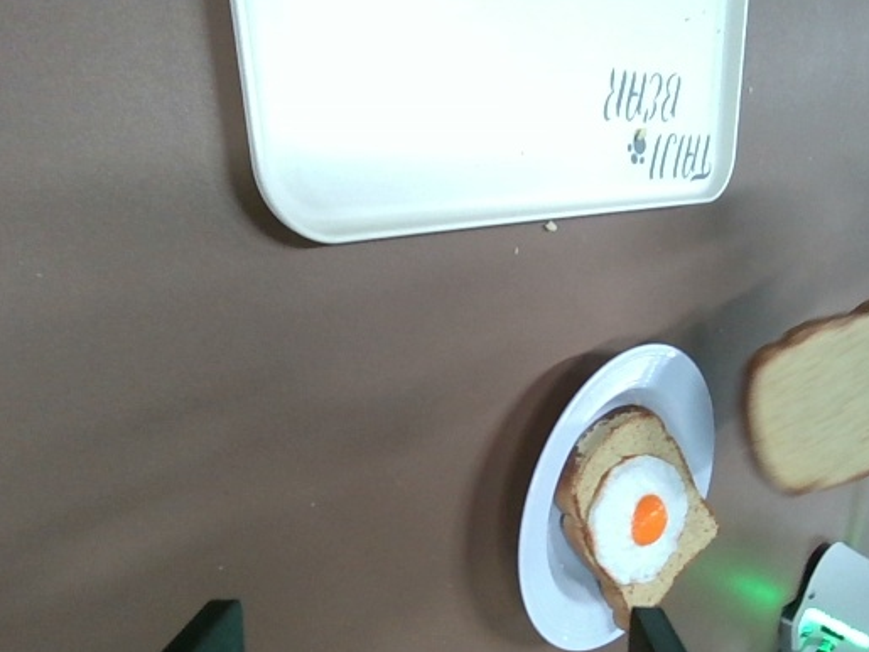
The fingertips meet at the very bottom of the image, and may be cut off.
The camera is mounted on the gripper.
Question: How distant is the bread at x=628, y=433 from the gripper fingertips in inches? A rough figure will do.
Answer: 12 inches

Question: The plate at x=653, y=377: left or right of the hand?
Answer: right

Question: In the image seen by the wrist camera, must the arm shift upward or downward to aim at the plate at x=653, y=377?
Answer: up

